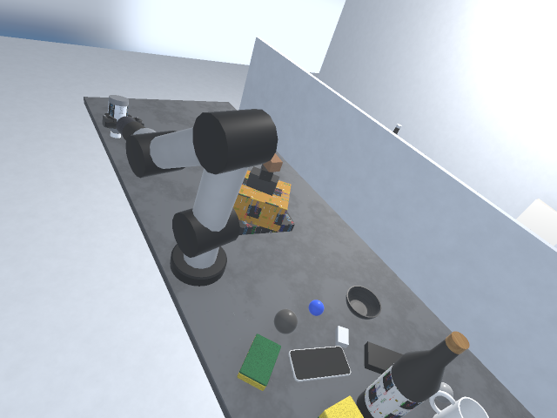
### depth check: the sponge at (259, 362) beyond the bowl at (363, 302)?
no

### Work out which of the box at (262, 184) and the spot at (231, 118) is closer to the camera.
the spot at (231, 118)

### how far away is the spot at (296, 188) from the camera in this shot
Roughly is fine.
approx. 128 centimetres

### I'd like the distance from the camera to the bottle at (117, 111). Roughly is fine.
approx. 95 centimetres

